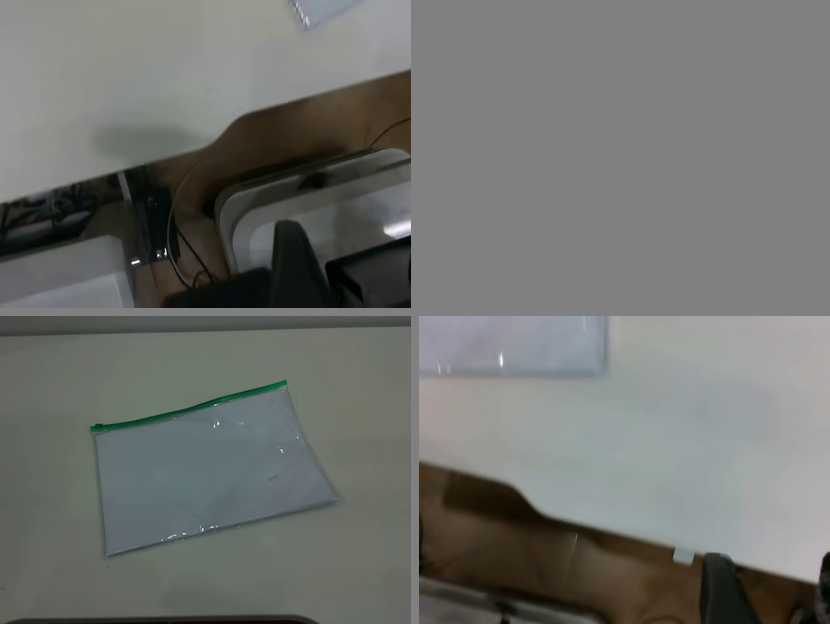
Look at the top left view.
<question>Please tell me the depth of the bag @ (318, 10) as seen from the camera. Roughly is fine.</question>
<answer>44 centimeters</answer>
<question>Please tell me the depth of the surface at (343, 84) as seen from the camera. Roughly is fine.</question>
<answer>46 centimeters</answer>
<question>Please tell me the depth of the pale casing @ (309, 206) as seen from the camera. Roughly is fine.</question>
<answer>74 centimeters</answer>
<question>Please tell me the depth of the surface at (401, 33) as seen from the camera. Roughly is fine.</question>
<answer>46 centimeters</answer>
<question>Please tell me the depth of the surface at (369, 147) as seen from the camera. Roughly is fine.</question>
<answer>133 centimeters</answer>
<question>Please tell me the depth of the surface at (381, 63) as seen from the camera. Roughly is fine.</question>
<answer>46 centimeters</answer>
